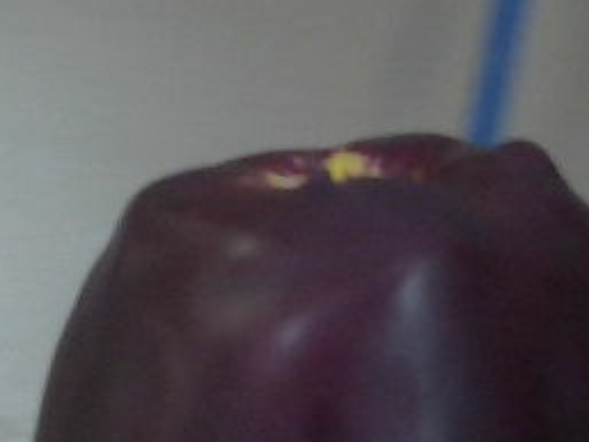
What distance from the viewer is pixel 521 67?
28.9 centimetres

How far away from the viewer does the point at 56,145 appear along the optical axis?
29.7 centimetres

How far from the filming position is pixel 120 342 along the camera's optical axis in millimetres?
150

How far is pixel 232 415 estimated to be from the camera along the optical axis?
5.38 inches

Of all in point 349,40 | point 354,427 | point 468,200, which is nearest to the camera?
point 354,427

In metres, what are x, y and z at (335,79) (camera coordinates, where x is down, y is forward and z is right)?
(-0.039, 0.291, 0.011)

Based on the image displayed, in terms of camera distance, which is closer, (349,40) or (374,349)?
(374,349)

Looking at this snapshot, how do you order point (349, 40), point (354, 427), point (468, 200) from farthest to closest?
1. point (349, 40)
2. point (468, 200)
3. point (354, 427)

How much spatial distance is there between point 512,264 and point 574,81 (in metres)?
0.16

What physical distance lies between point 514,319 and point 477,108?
0.528 feet

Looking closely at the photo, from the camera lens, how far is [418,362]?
13.4cm

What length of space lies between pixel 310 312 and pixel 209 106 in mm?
163

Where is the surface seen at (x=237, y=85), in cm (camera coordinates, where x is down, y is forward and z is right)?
(-3.7, 29.2, -1.6)

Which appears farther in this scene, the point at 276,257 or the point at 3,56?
the point at 3,56

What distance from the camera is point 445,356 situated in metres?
0.14

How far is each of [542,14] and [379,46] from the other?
0.144 ft

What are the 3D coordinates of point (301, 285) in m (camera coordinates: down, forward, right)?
(0.008, 0.141, 0.001)

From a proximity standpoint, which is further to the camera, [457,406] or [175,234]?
[175,234]

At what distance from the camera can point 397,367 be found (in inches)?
5.28

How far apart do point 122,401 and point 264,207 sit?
0.03m

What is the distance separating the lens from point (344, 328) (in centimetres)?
13.6

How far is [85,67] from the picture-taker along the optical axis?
29.1 centimetres
